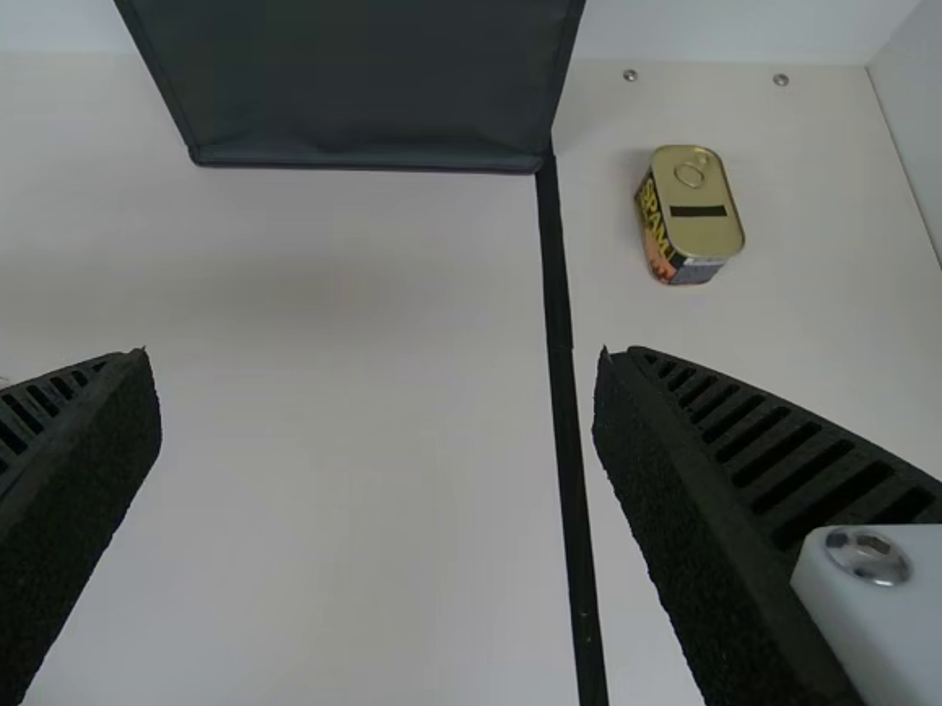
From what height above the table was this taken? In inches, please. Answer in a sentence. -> It's 16.9 inches up.
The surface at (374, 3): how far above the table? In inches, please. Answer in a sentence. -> It's 6.0 inches up.
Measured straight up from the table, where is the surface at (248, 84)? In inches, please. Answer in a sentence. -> It's 3.3 inches up.
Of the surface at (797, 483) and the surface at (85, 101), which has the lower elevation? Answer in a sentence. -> The surface at (85, 101) is lower.
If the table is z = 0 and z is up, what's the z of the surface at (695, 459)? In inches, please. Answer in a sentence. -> It's 13.7 inches up.
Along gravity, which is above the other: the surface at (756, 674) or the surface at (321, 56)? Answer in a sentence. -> It's the surface at (756, 674).
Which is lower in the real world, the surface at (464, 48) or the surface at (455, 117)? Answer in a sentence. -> It's the surface at (455, 117).
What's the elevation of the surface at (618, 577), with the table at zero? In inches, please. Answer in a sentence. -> It's 0.0 inches up.
